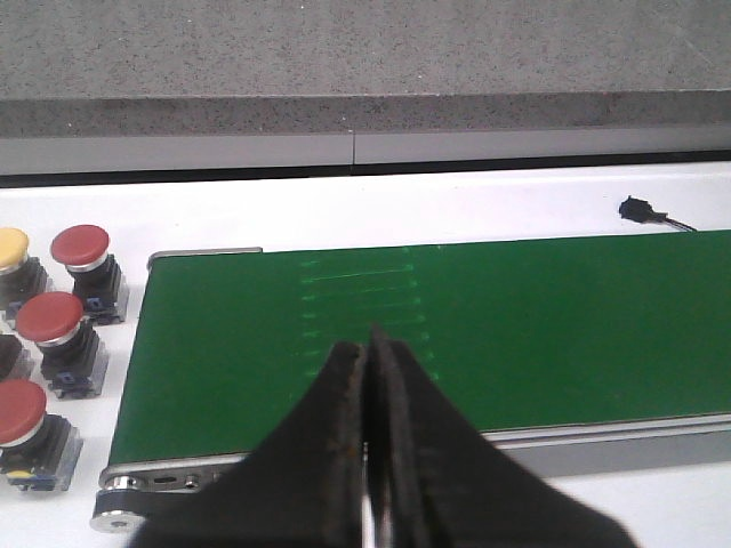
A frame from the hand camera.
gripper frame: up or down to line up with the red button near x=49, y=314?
down
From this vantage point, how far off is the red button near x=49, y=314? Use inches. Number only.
14.0
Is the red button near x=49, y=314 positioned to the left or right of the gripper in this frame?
left
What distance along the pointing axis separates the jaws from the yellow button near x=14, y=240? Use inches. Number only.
11.0
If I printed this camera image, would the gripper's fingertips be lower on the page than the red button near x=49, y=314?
yes
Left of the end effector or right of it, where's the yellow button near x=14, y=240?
left
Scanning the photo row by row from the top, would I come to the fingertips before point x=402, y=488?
yes
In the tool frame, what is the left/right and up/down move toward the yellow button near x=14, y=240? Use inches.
left: 9.5; down: 2.4
